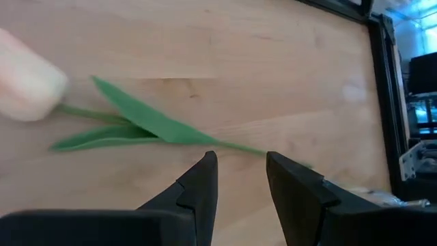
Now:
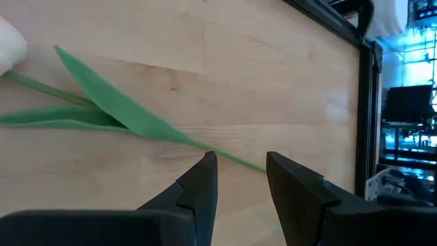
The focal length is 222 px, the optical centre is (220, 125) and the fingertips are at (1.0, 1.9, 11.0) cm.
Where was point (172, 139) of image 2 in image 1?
[198, 141]
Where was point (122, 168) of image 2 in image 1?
[160, 174]
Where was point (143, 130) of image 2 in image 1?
[172, 137]
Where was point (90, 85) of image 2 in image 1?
[122, 104]
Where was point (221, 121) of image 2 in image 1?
[242, 119]
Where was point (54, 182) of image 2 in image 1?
[104, 193]
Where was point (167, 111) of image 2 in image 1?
[191, 117]
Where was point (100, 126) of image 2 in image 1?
[135, 139]
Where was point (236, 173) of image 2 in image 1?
[260, 168]
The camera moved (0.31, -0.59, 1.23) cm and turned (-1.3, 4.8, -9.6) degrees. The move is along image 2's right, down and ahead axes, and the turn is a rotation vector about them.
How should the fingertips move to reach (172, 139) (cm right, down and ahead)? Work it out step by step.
Match in image 1: (198, 141)
Lens distortion: small
Corrected for the turn = (198, 141) rotated by (1.3, -4.8, 9.6) degrees = (177, 131)
Disparity in y = 131 - 139 = -8 px, too small to triangulate
Estimated depth ~ 18.7 cm
Right of the camera = (x - centre x) * depth / focal length = (172 - 220) * 18.7 / 222 = -4.0 cm
Down from the camera = (y - centre y) * depth / focal length = (139 - 125) * 18.7 / 222 = 1.2 cm
From the fingertips = (right, down, depth) - fingertips = (-4.0, 1.2, 18.7) - (1.0, 1.9, 11.0) = (-5.0, -0.7, 7.7) cm
Between the fingers? no
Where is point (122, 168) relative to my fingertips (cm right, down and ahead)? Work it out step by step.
Match in image 1: (160, 174)
Lens distortion: small
Corrected for the turn = (160, 174) rotated by (1.3, -4.8, 9.6) degrees = (133, 158)
Disparity in x = 133 - 122 = 11 px
Pixels from centre = 133 - 220 = -87 px
Depth = (focal length * move right - pixels from centre * move ahead) / disparity = (222 * 0.31 - (-87) * 1.23) / 11 = (68.82 - (-107.01)) / 11 = 175.83 / 11 = 16.0 cm
Right of the camera = (x - centre x) * depth / focal length = (122 - 220) * 16.0 / 222 = -7.1 cm
Down from the camera = (y - centre y) * depth / focal length = (168 - 125) * 16.0 / 222 = 3.1 cm
From the fingertips = (right, down, depth) - fingertips = (-7.1, 3.1, 16.0) - (1.0, 1.9, 11.0) = (-8.1, 1.2, 5.0) cm
Between the fingers? no
